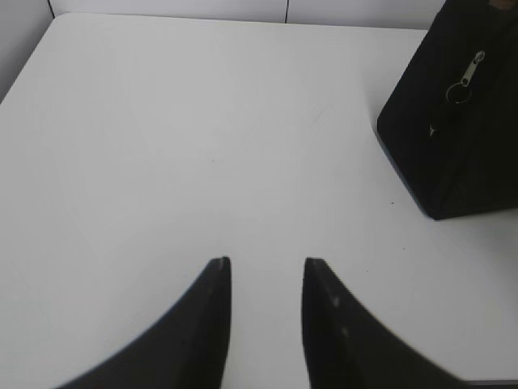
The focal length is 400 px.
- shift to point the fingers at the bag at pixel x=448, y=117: Right by 17cm and up by 0cm
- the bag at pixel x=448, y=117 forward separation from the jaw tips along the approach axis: 26cm
